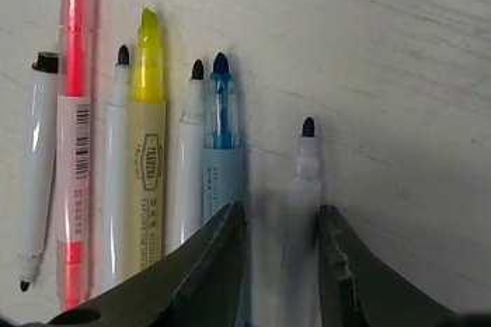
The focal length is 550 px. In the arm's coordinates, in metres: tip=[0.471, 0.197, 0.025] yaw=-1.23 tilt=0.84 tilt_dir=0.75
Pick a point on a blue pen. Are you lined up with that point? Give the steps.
Blue pen: pixel (223, 155)
Where the gripper would land if lowered straight down: (283, 216)
Error right in the image ≈ -0.016 m
Error up in the image ≈ 0.016 m
Image right, in the arm's axes = (cos(yaw), sin(yaw)) = (cos(-1.23), sin(-1.23)) = (0.334, -0.942)
Image up, in the arm's axes = (-sin(yaw), cos(yaw)) = (0.942, 0.334)
Move = error right * image right + error up * image up = -0.016 * (0.334, -0.942) + 0.016 * (0.942, 0.334) = (0.010, 0.020) m
Target = tip + move = (0.471, 0.197) + (0.010, 0.020) = (0.481, 0.217) m
Distance to move = sqrt(0.010^2 + 0.020^2) = 0.022 m
Lined up (within 0.02 m)? 0.022 >= 0.02, so no
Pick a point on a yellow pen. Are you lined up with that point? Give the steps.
Yellow pen: pixel (145, 212)
Where the gripper would land if lowered straight down: (283, 216)
Error right in the image ≈ -0.044 m
Error up in the image ≈ -0.002 m
Image right, in the arm's axes = (cos(yaw), sin(yaw)) = (cos(-1.23), sin(-1.23)) = (0.334, -0.942)
Image up, in the arm's axes = (-sin(yaw), cos(yaw)) = (0.942, 0.334)
Move = error right * image right + error up * image up = -0.044 * (0.334, -0.942) + (-0.002) * (0.942, 0.334) = (-0.017, 0.041) m
Target = tip + move = (0.471, 0.197) + (-0.017, 0.041) = (0.454, 0.238) m
Distance to move = sqrt((-0.017)^2 + 0.041^2) = 0.044 m
Lined up (within 0.02 m)? 0.044 >= 0.02, so no
